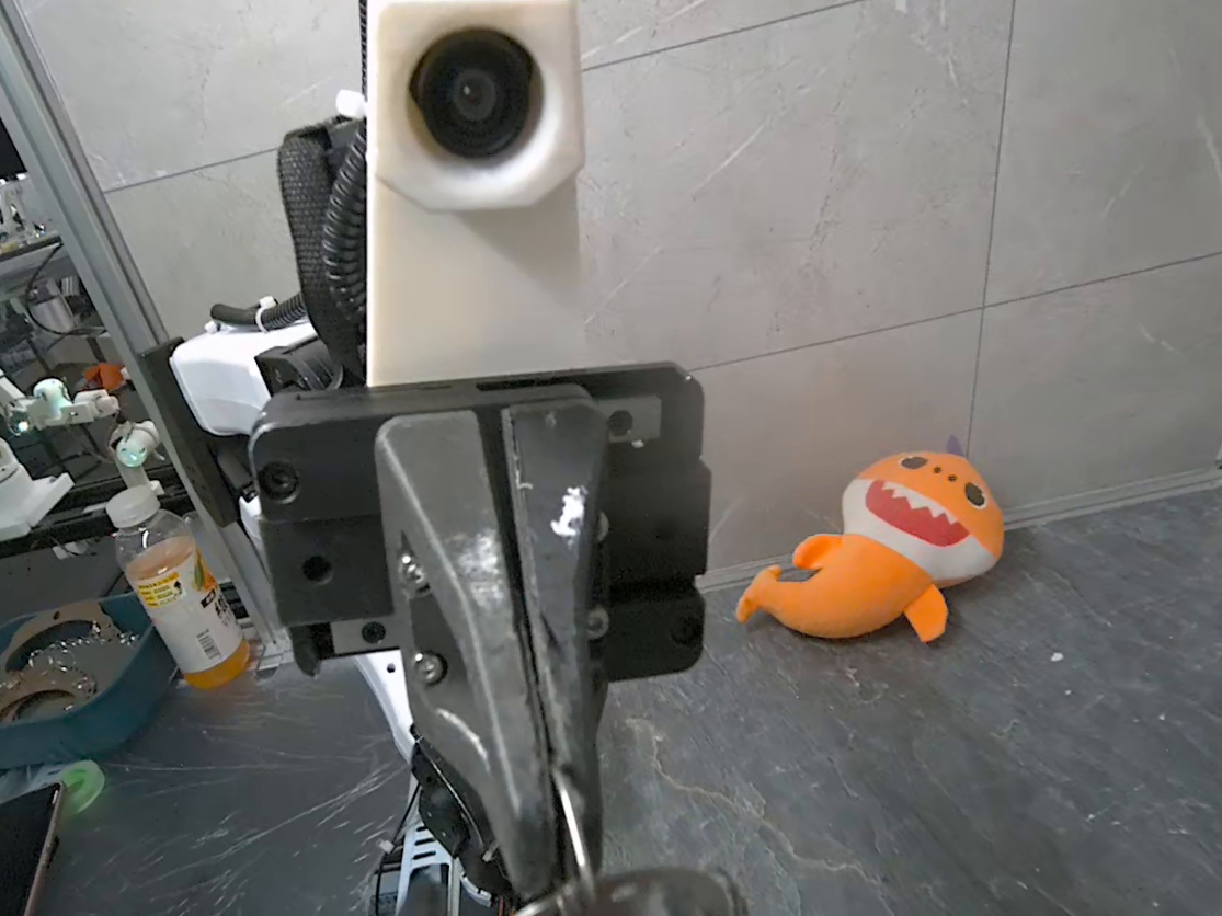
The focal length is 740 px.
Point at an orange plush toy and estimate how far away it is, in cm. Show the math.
Pixel: (915, 505)
Endpoints: (819, 635), (979, 474)
Apparent size = sqrt((979 - 819)^2 + (635 - 474)^2) = 227 px
Actual size ≈ 18.5 cm
Distance = focal length * actual size / apparent size = 740 * 18.5 / 227 = 60.3 cm
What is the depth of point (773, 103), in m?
0.59
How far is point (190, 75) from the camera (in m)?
0.56
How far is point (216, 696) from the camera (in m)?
0.72
